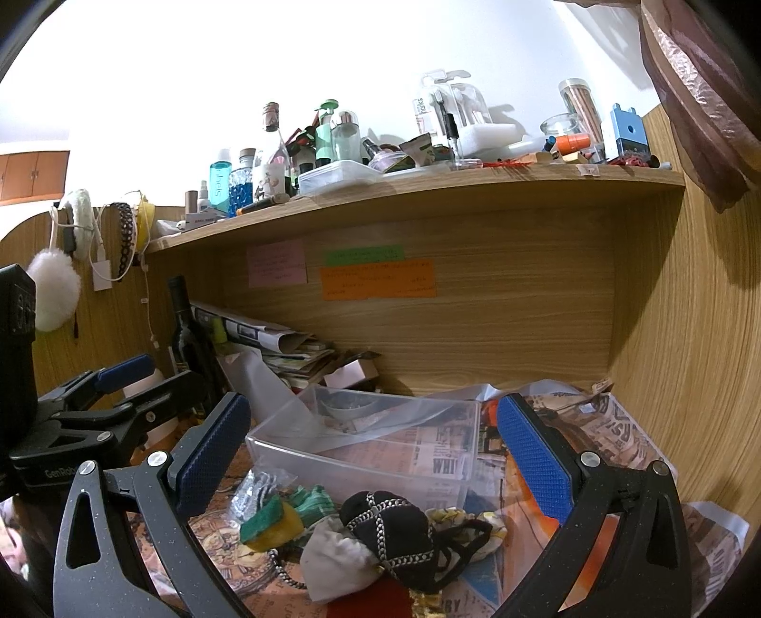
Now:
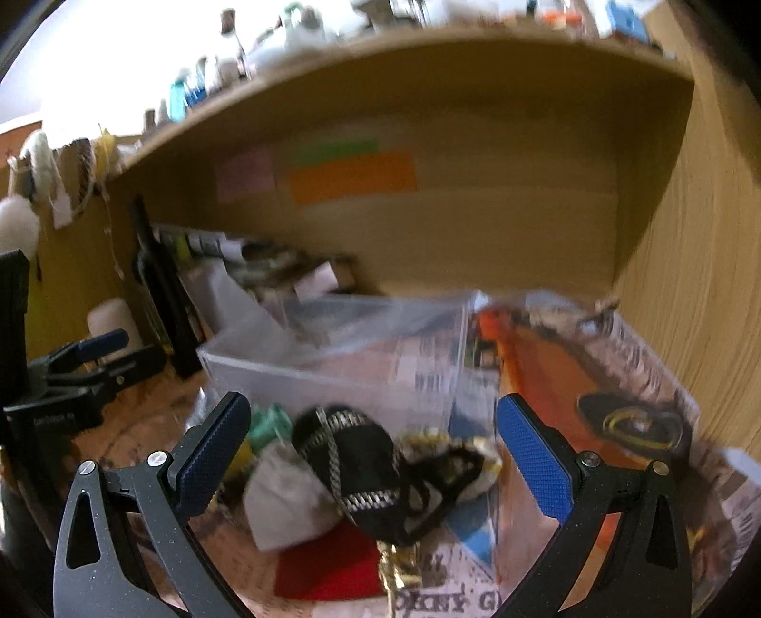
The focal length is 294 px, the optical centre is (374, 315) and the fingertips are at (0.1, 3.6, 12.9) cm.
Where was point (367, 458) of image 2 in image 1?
[407, 529]
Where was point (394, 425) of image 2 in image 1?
[418, 503]
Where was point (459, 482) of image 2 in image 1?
[472, 546]
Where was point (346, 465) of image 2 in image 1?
[390, 535]
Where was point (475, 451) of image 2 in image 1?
[485, 522]
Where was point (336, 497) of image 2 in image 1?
[382, 559]
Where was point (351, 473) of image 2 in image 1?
[395, 541]
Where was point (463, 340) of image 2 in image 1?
[475, 431]
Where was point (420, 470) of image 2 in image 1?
[442, 537]
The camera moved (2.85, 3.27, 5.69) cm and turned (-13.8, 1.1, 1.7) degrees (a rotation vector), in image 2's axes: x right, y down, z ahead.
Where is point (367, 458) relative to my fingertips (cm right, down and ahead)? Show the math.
Same point in image 1: (407, 529)
Lens distortion: too large to triangulate
Depth by eye ~ 14.2 cm
Right of the camera ~ -0.3 cm
Down from the camera ~ 7.6 cm
From the fingertips = (right, down, depth) - fingertips = (-0.3, 7.6, 14.2) - (0.1, 3.6, 12.9) = (-0.4, 4.0, 1.3) cm
Is that point where the fingertips would close? no
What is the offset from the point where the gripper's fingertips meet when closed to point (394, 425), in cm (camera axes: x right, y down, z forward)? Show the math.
Same point in image 1: (418, 503)
Lens distortion: too large to triangulate
Depth by eye ~ 22.7 cm
Right of the camera ~ 1.6 cm
Down from the camera ~ 9.0 cm
From the fingertips = (right, down, depth) - fingertips = (1.6, 9.0, 22.7) - (0.1, 3.6, 12.9) = (1.5, 5.4, 9.8) cm
Is that point where the fingertips would close? no
